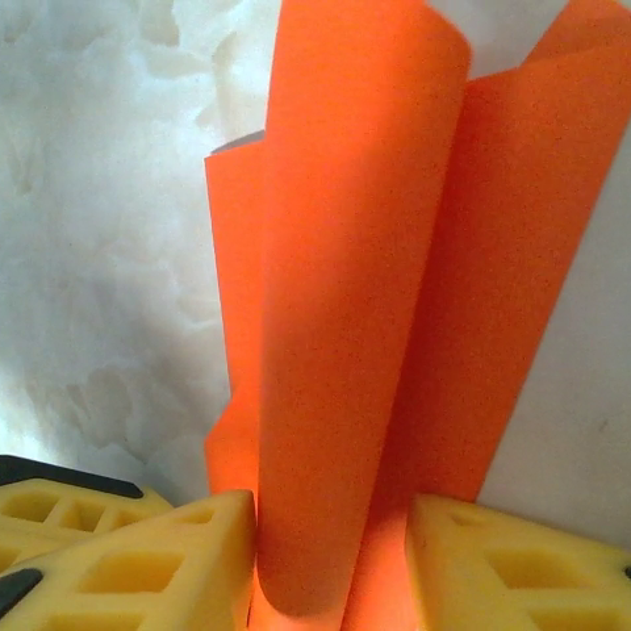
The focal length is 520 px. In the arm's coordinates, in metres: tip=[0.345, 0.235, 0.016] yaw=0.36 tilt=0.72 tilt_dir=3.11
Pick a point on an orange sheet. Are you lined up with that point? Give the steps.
Orange sheet: at (342, 180)
Spot straight below the gripper: (341, 516)
Offset right in the picture ≈ 0.011 m
Offset up in the picture ≈ 0.057 m
Picture right, in the arm's axes = (cos(yaw), sin(yaw)) = (cos(0.36), sin(0.36)) = (0.936, 0.352)
Picture up, in the arm's axes = (-sin(yaw), cos(yaw)) = (-0.352, 0.936)
Move = offset right * picture right + offset up * picture up = 0.011 * (0.936, 0.352) + 0.057 * (-0.352, 0.936) = (-0.010, 0.057) m
Target = tip + move = (0.345, 0.235) + (-0.010, 0.057) = (0.335, 0.292) m
Length of the move = sqrt((-0.010)^2 + 0.057^2) = 0.058 m
Lined up (within 0.02 m)? 0.058 >= 0.02, so no
